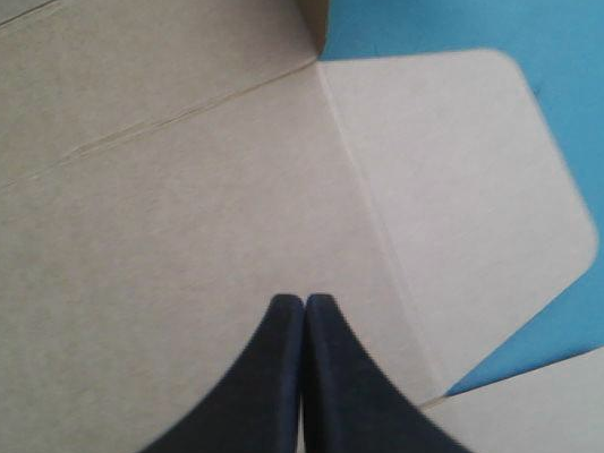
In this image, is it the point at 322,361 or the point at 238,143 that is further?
the point at 238,143

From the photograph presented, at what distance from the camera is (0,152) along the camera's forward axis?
0.319 meters

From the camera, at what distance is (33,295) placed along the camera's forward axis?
0.976 feet

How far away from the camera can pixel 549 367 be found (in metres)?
0.283

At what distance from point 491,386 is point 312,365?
0.699 ft

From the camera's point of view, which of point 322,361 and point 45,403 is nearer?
point 322,361

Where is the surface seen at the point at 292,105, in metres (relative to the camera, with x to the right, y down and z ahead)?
(-0.005, -0.071, 0.323)

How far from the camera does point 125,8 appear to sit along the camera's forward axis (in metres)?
0.345

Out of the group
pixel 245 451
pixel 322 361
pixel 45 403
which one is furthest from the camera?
pixel 45 403

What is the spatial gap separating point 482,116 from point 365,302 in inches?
5.03

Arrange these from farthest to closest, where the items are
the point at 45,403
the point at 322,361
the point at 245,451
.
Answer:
the point at 45,403 → the point at 322,361 → the point at 245,451

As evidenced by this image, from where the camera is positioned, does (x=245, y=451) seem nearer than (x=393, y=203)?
Yes

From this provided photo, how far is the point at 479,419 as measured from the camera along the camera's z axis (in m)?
0.278

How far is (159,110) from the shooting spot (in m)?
0.325

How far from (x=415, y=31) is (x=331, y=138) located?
0.089 metres

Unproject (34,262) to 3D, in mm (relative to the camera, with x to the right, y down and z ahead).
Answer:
(-143, 19, 302)

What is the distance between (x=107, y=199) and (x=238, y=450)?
267 millimetres

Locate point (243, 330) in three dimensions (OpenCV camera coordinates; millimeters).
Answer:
(-30, 53, 291)

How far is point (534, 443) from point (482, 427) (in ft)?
0.080

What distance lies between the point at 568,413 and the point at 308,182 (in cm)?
17.1

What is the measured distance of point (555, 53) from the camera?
329 millimetres

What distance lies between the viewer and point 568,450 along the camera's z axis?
0.898 feet

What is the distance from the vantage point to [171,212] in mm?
308
